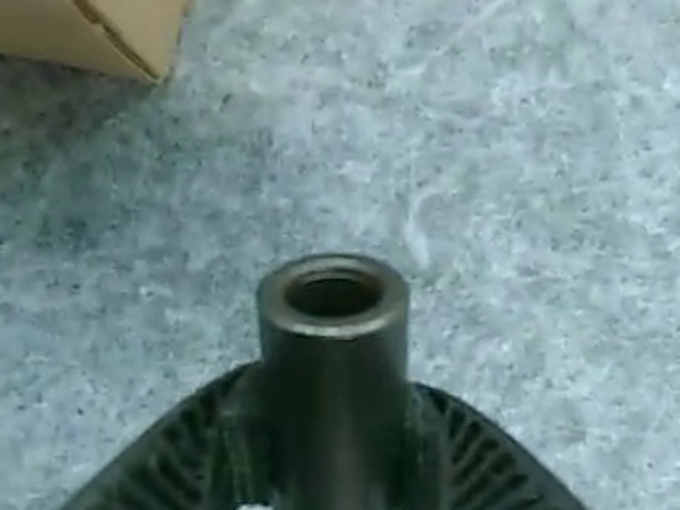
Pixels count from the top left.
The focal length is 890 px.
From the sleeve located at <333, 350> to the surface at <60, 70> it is one hundred eight millimetres.
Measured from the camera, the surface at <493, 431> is one hundred fourteen millimetres away.
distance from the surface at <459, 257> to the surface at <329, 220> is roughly twenty-six millimetres
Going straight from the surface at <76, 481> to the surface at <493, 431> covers ninety-five millimetres.
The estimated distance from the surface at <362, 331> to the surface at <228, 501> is twenty-five millimetres.
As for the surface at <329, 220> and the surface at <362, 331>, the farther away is the surface at <329, 220>.
